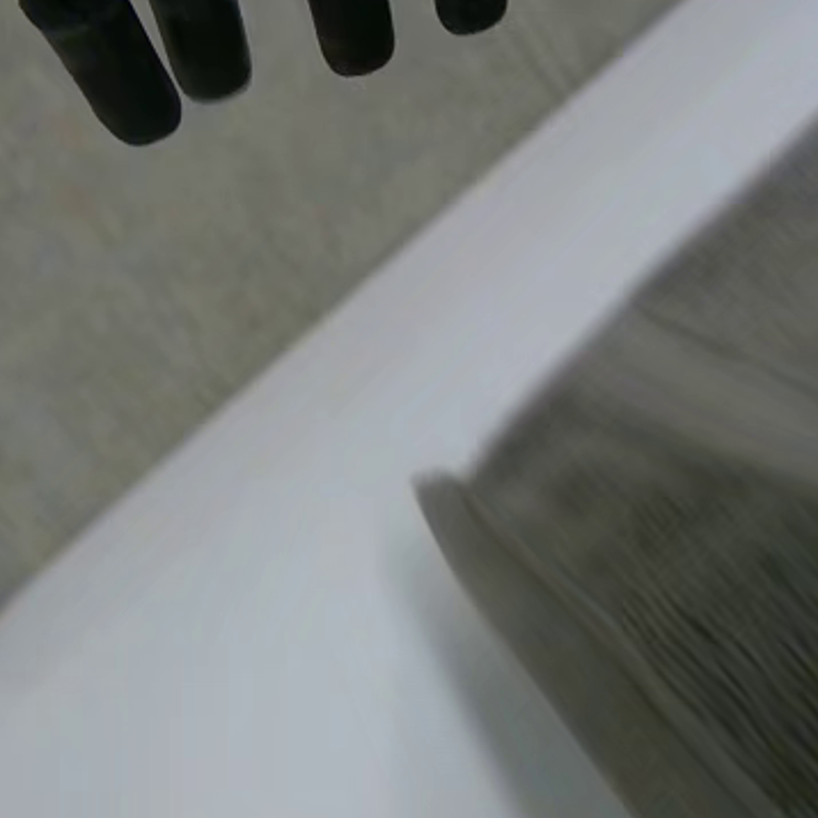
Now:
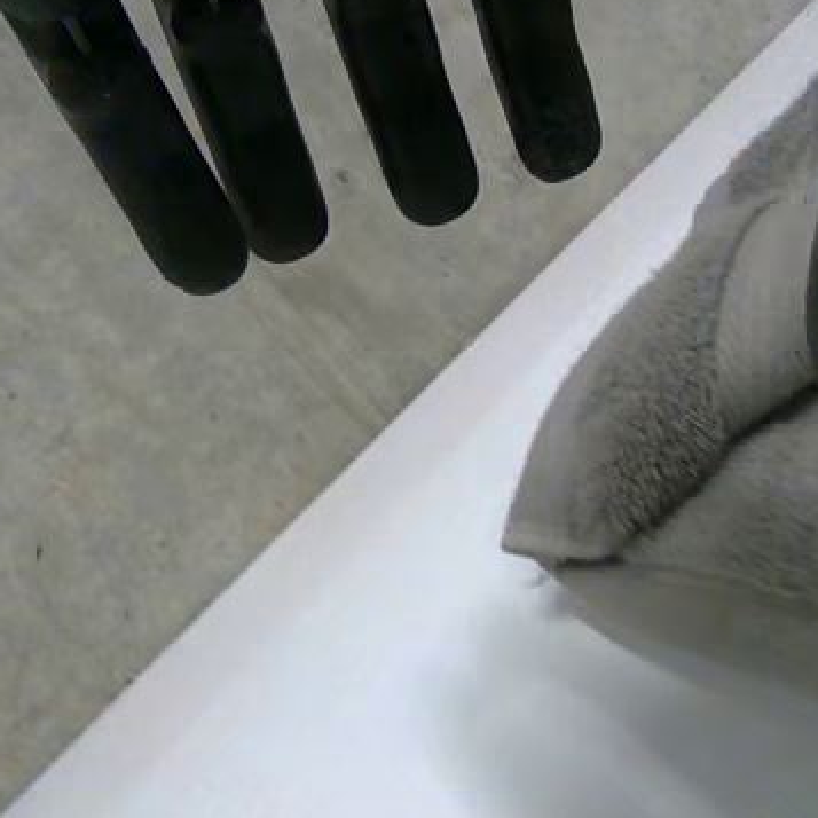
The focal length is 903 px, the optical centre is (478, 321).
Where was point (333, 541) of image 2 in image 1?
[544, 188]
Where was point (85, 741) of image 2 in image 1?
[303, 348]
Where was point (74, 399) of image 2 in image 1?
[290, 36]
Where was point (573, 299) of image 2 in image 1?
out of view
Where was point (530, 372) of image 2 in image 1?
[750, 41]
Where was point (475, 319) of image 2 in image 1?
out of view
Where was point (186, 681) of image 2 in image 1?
[406, 300]
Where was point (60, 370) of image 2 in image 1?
[278, 4]
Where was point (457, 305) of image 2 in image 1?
out of view
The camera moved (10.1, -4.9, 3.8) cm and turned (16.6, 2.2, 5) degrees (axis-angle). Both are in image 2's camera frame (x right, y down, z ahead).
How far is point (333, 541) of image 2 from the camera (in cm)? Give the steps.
In image 1: (544, 188)
Lens distortion: small
Without the rotation = (544, 188) rotated by (-16.6, -2.2, -5) degrees = (509, 447)
Disparity in x = 509 − 333 = 176 px
Pixels from centre = 509 − 478 = 31 px
Depth = (focal length × move right − pixels from centre × move ahead) ÷ disparity = (903 × 10.1 − 31 × 3.8) ÷ 176 = (9120.3 − 117.8) ÷ 176 = 9002.5 ÷ 176 = 51.2 cm
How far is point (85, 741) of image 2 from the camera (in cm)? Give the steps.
In image 1: (303, 348)
Lens distortion: small
Without the rotation = (303, 348) rotated by (-16.6, -2.2, -5) degrees = (271, 639)
Disparity in x = 271 − 85 = 186 px
Pixels from centre = 271 − 478 = -207 px
Depth = (focal length × move right − pixels from centre × move ahead) ÷ disparity = (903 × 10.1 − (-207) × 3.8) ÷ 186 = (9120.3 − (-786.6)) ÷ 186 = 9906.9 ÷ 186 = 53.3 cm
